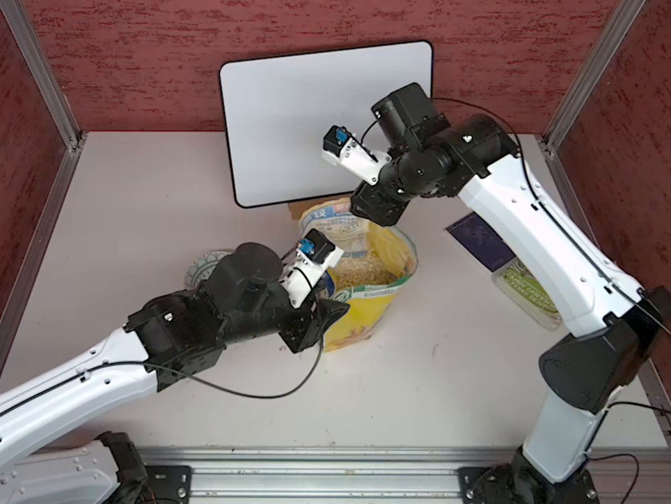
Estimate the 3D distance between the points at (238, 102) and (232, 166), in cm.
12.8
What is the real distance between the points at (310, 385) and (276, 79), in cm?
57.0
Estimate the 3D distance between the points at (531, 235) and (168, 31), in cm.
82.4
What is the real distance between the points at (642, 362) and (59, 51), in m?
1.132
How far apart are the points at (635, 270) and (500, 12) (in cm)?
57.1
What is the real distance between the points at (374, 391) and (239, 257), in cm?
46.5
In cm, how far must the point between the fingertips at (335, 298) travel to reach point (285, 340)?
10.6
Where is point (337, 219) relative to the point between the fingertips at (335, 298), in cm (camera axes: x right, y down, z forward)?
1.0, -10.3, 8.5
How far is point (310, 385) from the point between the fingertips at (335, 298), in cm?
19.4
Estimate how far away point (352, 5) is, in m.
0.997
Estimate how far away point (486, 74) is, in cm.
113.2
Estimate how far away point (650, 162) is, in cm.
94.4
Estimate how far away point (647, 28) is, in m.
0.958
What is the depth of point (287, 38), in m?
1.055
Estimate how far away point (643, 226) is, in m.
0.960
